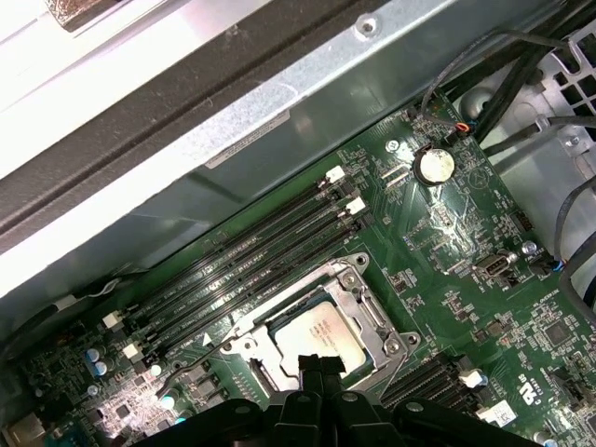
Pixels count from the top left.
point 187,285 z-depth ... 0.22 m.
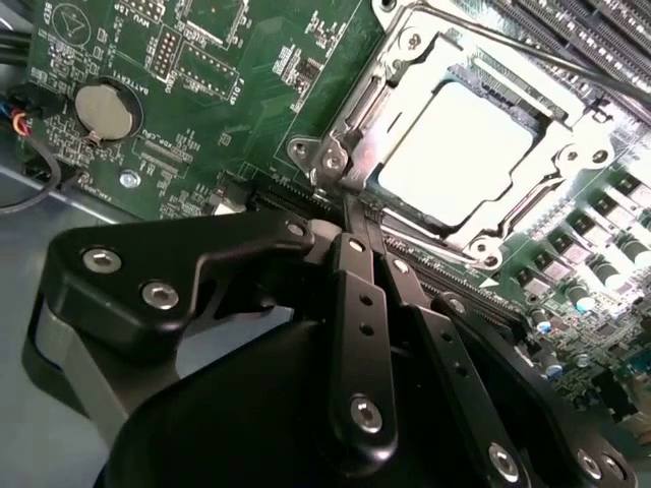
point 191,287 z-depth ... 0.08 m.
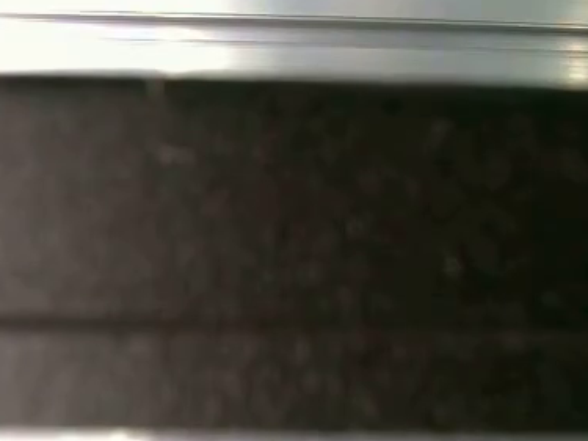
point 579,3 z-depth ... 0.19 m.
